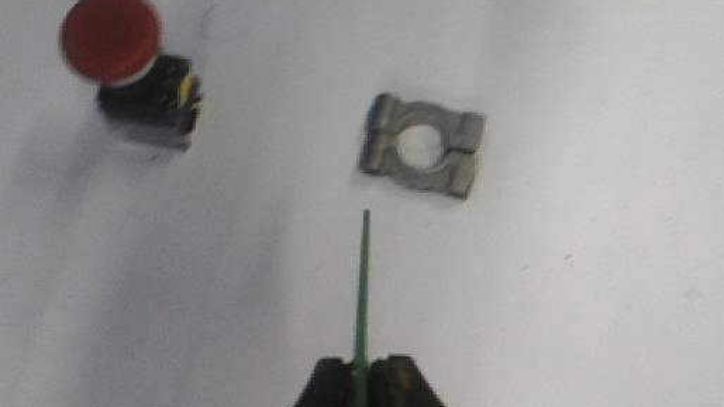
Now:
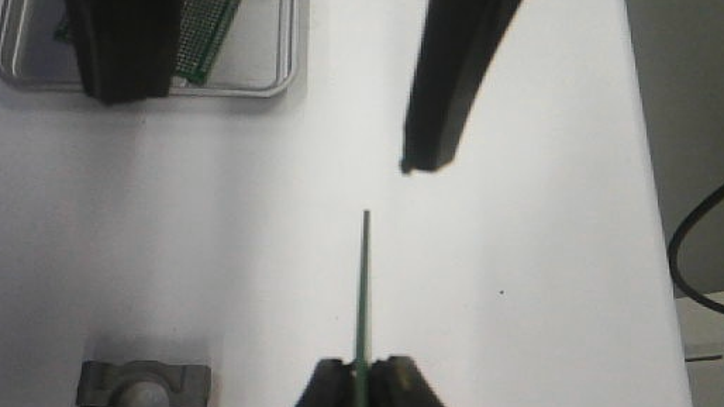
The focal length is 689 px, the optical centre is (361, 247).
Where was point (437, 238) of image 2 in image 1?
[713, 47]
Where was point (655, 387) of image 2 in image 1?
out of view
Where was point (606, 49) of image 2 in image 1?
out of view
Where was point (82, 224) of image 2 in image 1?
out of view
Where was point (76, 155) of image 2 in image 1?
out of view
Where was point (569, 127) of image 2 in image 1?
out of view
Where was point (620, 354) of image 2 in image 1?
out of view
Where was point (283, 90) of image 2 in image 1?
out of view
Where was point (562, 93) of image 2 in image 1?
out of view
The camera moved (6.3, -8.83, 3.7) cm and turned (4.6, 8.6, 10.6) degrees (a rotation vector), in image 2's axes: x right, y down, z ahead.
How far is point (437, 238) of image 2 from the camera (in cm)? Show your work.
Same point in image 1: (713, 47)
Lens distortion: small
Without the rotation = (713, 47) rotated by (-4.6, -8.6, -10.6) degrees = (552, 68)
Shift in y = 68 - 238 = -170 px
Pixels from centre = 68 - 247 = -179 px
Depth = (focal length * move down - pixels from centre * move ahead) / shift = (689 * (-8.83) - (-179) * 3.7) / (-170) = (-6083.87 - (-662.3)) / (-170) = -5421.57 / (-170) = 31.9 cm
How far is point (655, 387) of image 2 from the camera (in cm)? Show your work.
Same point in image 1: out of view, so can't triangulate
Depth ≈ 30.9 cm
